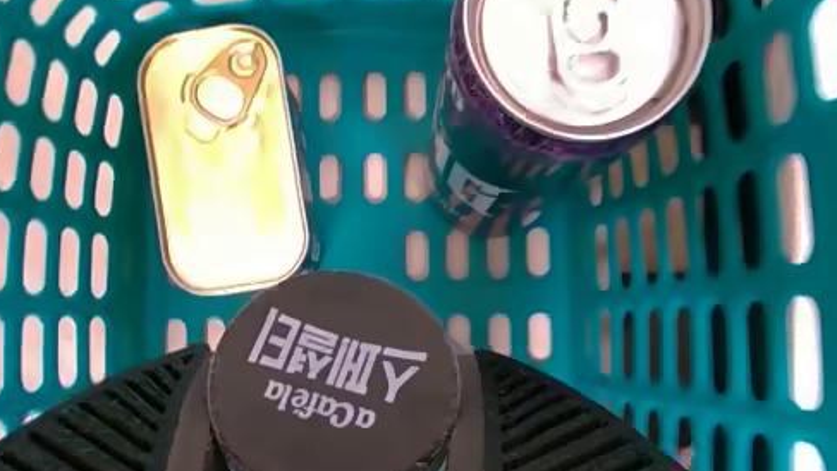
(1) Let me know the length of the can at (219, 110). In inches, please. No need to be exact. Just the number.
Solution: 4
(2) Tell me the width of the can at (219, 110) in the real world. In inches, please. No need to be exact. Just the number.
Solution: 2
